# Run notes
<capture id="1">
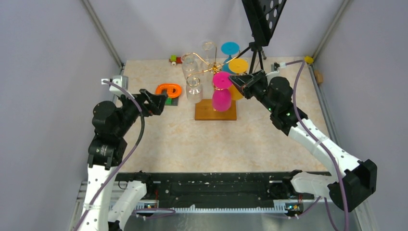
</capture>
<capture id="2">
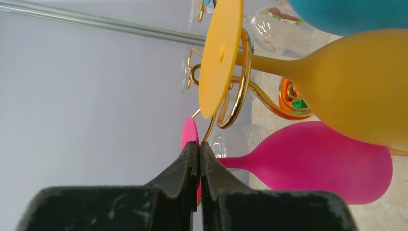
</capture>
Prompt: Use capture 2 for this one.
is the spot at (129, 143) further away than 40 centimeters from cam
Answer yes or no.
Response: yes

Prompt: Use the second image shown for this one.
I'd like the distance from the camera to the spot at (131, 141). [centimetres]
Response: 75.6

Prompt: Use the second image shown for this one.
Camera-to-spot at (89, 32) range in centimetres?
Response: 75.9

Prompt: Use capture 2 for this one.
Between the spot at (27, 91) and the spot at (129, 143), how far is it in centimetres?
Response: 37.6

